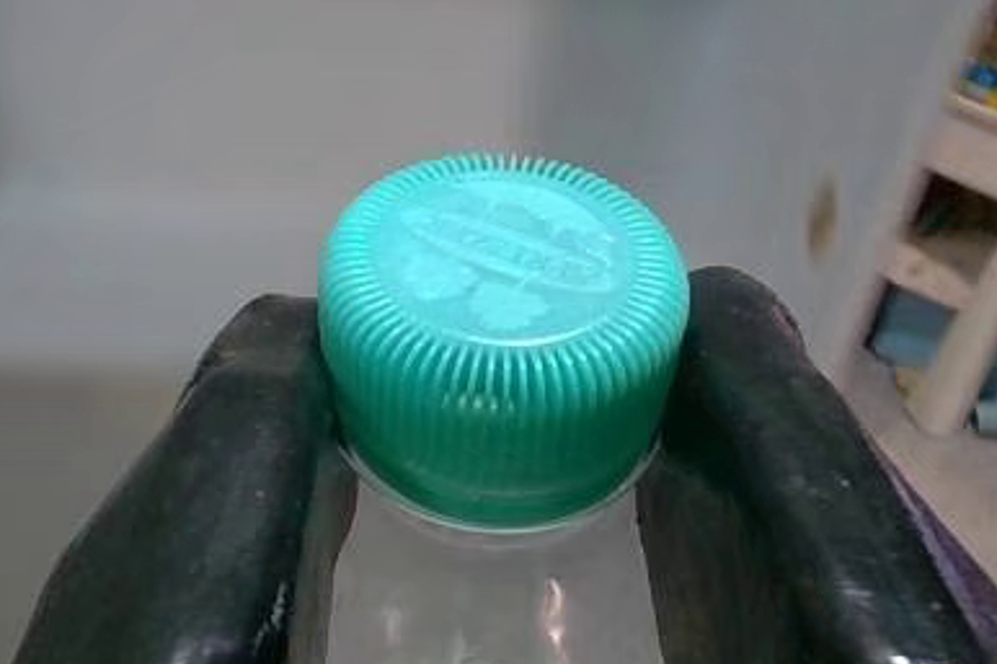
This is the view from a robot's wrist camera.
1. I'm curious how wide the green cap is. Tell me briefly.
2.8 cm, roughly.
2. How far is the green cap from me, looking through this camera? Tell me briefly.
Maybe 8.2 cm.
